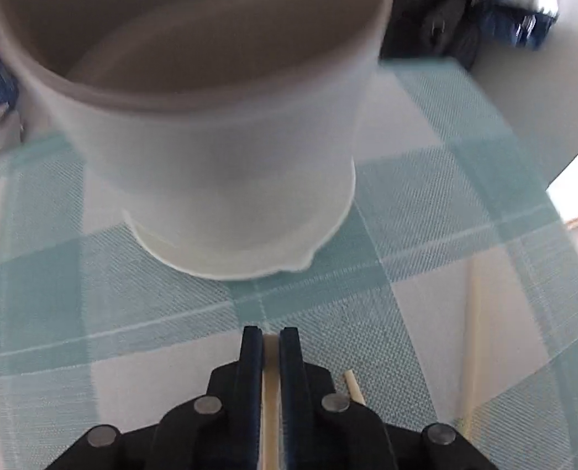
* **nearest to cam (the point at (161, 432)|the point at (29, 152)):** point at (161, 432)
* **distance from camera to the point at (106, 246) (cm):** 15.0
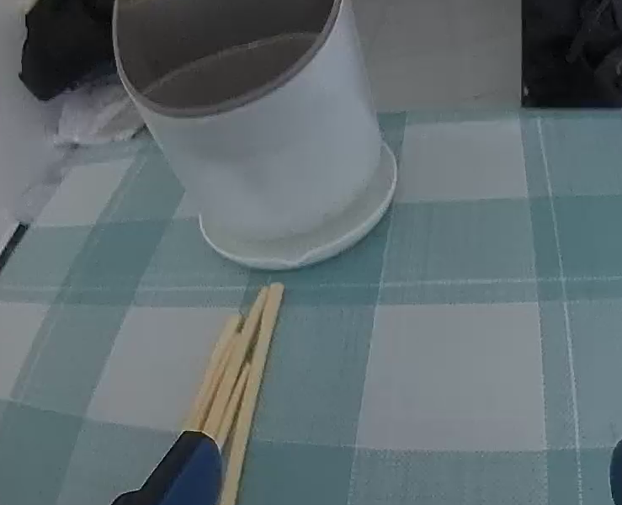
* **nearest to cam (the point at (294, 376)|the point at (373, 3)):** point at (294, 376)
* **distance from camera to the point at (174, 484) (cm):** 9.0
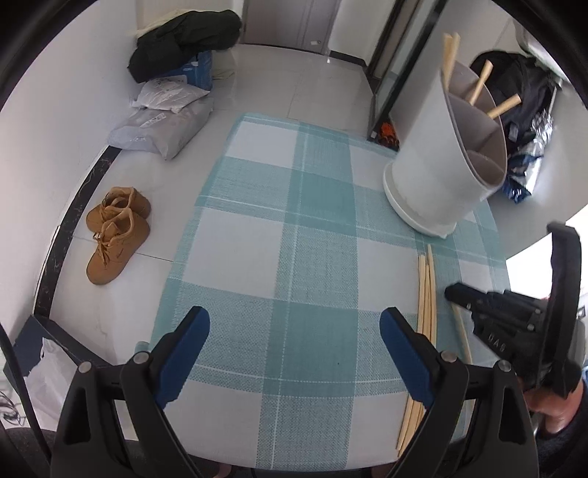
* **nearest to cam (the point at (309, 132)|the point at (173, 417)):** point at (173, 417)
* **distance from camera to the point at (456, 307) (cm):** 19.5
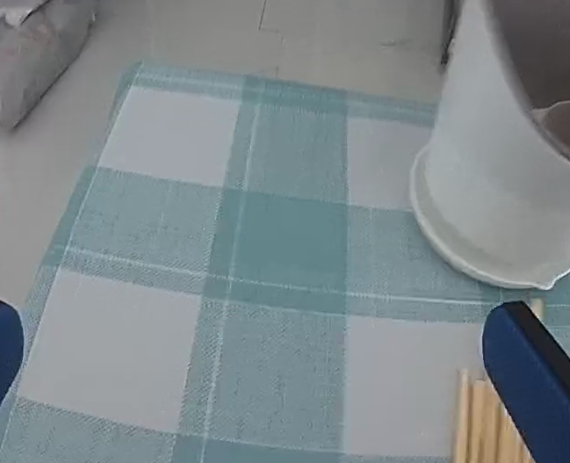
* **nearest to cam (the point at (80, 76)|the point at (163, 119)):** point at (163, 119)
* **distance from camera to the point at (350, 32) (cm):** 111.5
